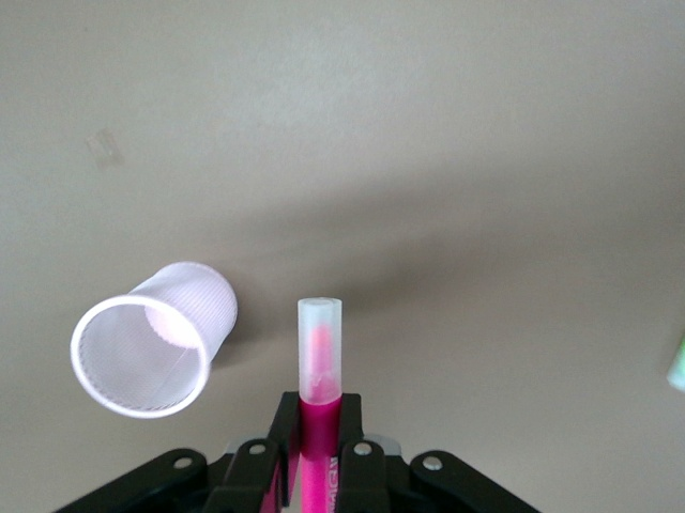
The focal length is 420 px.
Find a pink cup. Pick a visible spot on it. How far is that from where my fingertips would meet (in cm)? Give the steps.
Where the fingertips would meet: at (319, 417), depth ≈ 16.4 cm
Pink cup: at (150, 342), depth ≈ 35.5 cm
Ahead = object depth − fingertip depth = 35.5 − 16.4 = 19.1 cm
Right of the fingertips ≈ -15.8 cm
Down from the fingertips ≈ 0.8 cm
Straight-line distance = √(ahead² + right² + down²) = √(19.1² + (-15.8)² + 0.8²) = 24.8 cm
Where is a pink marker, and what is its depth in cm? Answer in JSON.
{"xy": [320, 353], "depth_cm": 14.2}
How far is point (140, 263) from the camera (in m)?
0.355
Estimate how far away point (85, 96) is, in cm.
31.6
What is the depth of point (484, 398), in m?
0.399
